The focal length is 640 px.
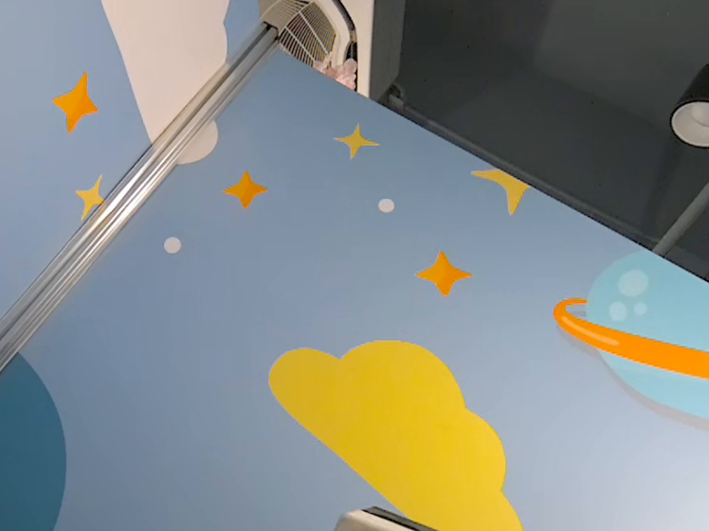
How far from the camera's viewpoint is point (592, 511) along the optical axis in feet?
2.593

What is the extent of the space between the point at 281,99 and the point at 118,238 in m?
0.315

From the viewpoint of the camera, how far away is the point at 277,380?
827mm

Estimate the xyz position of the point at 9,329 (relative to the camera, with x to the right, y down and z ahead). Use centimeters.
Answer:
(-48.4, 8.0, 81.2)

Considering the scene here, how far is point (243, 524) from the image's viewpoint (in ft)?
2.451

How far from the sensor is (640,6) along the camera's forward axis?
2922 millimetres

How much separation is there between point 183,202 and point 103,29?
256 millimetres

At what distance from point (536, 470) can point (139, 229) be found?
601 mm

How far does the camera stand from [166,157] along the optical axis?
3.086 feet

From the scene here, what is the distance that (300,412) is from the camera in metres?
0.812

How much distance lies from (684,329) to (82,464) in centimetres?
76.2

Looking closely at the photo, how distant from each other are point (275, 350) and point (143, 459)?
0.724 ft

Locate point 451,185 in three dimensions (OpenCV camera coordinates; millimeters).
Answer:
(118, -94, 961)

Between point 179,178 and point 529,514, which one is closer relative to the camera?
point 529,514

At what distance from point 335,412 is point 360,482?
0.087 m

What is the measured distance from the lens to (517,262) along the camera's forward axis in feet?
3.012

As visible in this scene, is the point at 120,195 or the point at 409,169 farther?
the point at 409,169

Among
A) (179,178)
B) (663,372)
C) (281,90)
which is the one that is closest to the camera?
(663,372)

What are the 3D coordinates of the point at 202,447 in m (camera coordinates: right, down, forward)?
(-0.195, 0.220, 0.784)

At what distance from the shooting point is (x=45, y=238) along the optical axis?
815mm

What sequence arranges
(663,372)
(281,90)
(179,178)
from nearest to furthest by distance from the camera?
(663,372), (179,178), (281,90)

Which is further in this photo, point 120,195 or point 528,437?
point 120,195

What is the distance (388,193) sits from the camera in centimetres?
95.0
